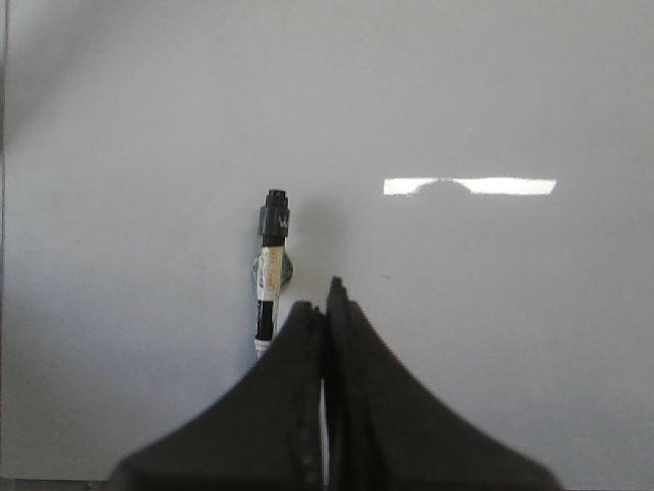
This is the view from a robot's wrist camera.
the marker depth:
14.2 inches.
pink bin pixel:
No pink bin visible.
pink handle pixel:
Not in this picture.
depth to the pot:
No pot in this image.
